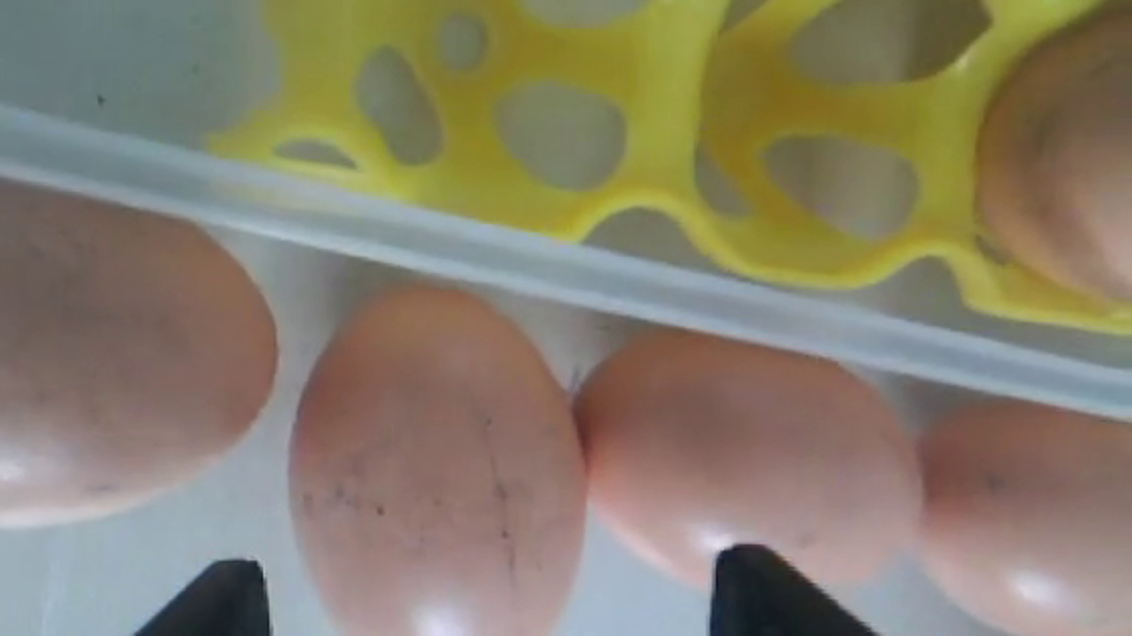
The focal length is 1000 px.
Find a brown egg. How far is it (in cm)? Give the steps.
Position in the image: (45, 355)
Edges: (50, 192), (50, 522)
Size in pixels = 522 − 192 = 330 px
Real size ≈ 4.0 cm
Distance = focal length × real size / size in pixels = 1000 × 4.0 / 330 = 12.1 cm
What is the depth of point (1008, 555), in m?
0.164
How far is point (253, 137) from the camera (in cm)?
13.3
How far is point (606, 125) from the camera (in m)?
0.155
